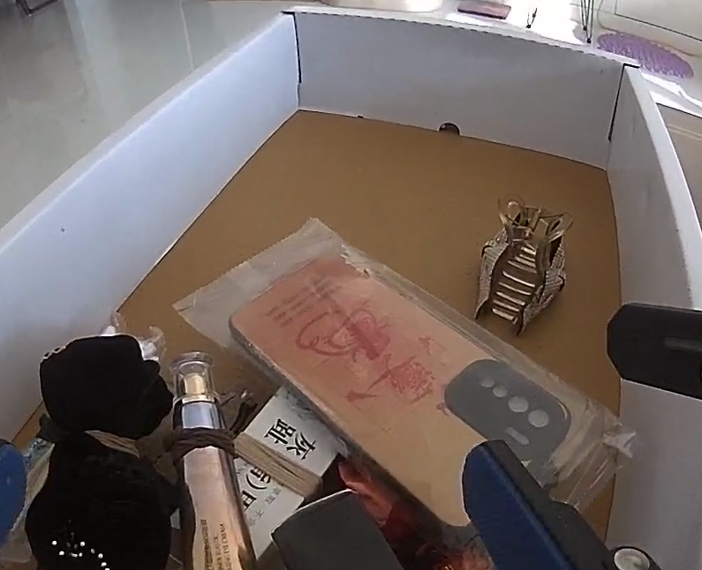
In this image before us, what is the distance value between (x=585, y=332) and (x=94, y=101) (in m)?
2.14

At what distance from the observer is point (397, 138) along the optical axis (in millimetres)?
439

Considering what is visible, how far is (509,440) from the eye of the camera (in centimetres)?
19.1

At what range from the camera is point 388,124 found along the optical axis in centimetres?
45.5

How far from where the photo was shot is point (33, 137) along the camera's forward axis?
69.04 inches

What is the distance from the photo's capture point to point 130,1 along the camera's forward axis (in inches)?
118.60

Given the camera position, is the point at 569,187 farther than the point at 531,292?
Yes

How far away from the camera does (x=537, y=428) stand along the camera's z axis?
19.3cm

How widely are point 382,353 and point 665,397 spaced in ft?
0.41

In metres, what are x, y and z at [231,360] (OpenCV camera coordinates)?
(-0.061, 0.039, 0.276)

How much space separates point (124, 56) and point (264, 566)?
262.1 cm

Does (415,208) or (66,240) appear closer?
(66,240)

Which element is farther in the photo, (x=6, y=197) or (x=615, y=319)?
(x=6, y=197)

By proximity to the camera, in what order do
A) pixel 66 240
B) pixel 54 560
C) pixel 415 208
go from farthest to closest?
pixel 415 208 > pixel 66 240 > pixel 54 560

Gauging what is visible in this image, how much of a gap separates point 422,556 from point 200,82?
291 mm

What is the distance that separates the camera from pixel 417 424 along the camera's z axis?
0.20 meters

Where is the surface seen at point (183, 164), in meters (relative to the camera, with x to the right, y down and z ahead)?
(-0.103, -0.076, 0.324)

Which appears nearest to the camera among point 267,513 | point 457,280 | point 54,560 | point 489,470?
point 489,470

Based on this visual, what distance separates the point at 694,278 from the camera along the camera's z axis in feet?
0.62

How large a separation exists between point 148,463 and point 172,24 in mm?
2909

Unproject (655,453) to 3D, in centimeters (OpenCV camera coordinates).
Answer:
(12.5, 6.5, 18.7)

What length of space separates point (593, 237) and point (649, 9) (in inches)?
107.73

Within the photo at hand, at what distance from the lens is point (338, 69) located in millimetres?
443
